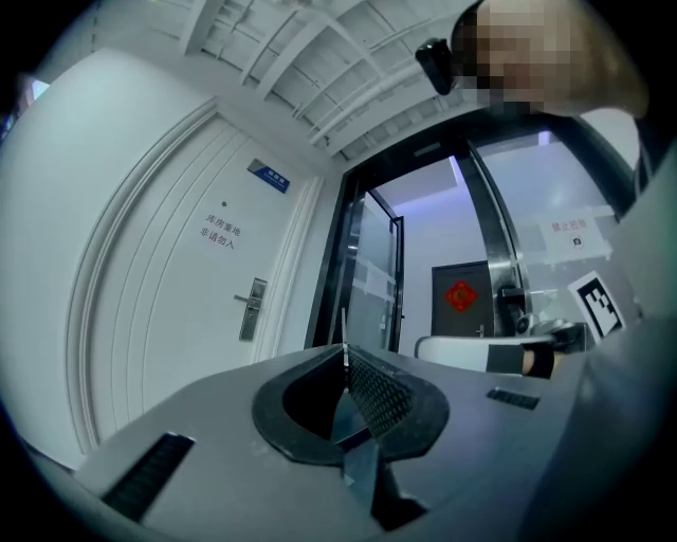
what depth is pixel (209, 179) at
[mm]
630 mm
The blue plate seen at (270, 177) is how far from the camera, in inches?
35 in
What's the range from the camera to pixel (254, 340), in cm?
74 cm
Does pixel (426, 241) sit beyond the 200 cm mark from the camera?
yes
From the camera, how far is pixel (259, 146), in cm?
84 cm
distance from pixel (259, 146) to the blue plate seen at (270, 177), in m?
0.24 m
